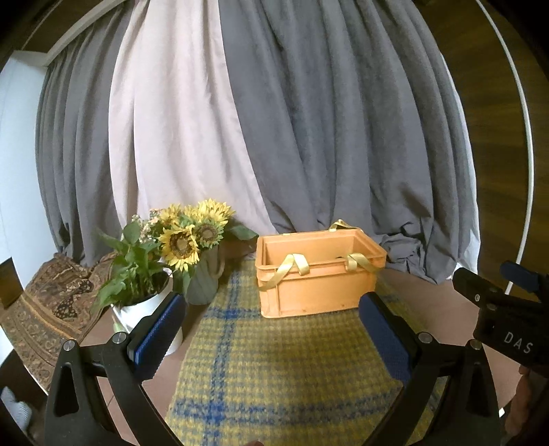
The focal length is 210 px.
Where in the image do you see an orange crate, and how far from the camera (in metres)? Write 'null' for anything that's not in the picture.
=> 317,284, 0.436 meters
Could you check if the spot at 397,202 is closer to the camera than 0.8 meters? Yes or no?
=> yes
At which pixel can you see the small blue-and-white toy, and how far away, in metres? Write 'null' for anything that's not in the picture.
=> null
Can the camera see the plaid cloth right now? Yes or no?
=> yes
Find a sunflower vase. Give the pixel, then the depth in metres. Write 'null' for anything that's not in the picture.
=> 202,278, 0.494 meters
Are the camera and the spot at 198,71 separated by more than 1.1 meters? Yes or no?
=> no
